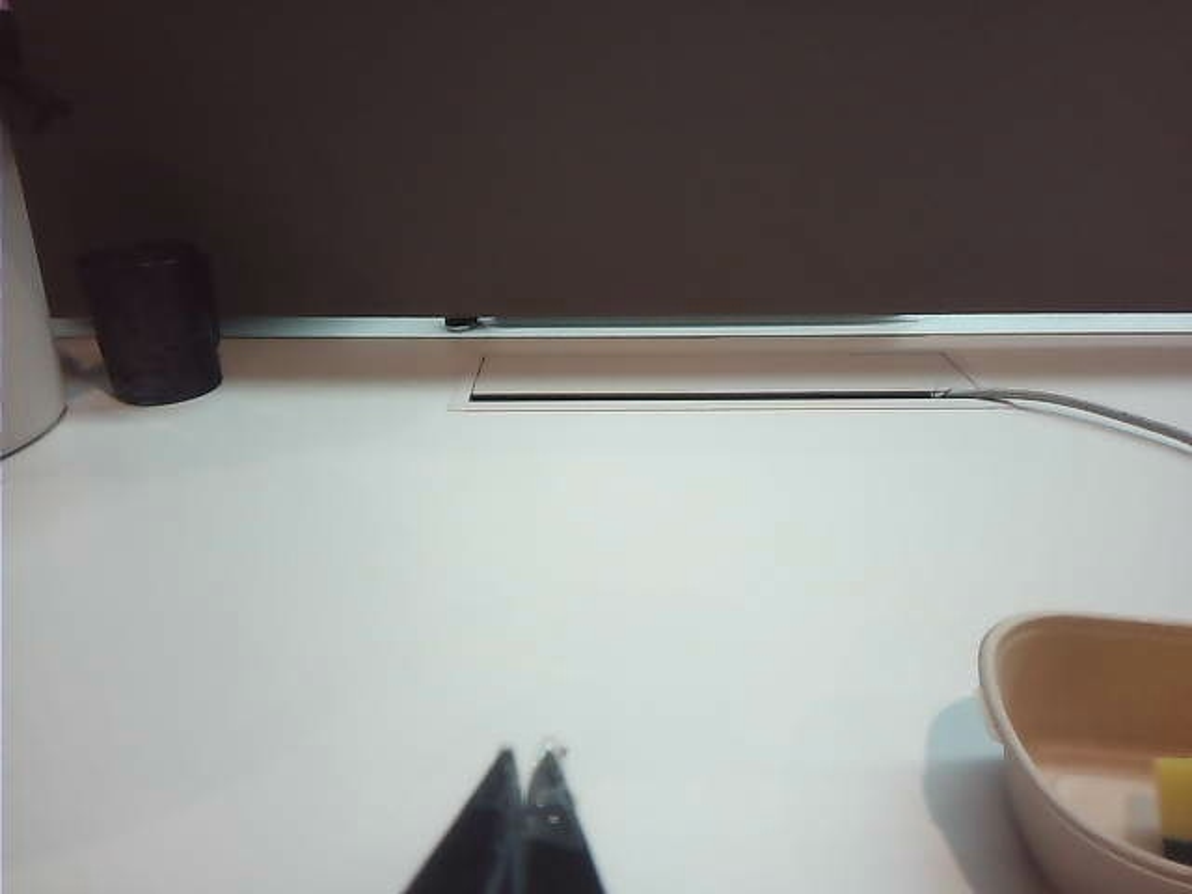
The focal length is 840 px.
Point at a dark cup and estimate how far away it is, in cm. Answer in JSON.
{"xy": [146, 289], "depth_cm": 56.3}
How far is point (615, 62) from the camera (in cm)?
61.6
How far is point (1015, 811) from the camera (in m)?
0.278
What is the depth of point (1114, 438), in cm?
55.3
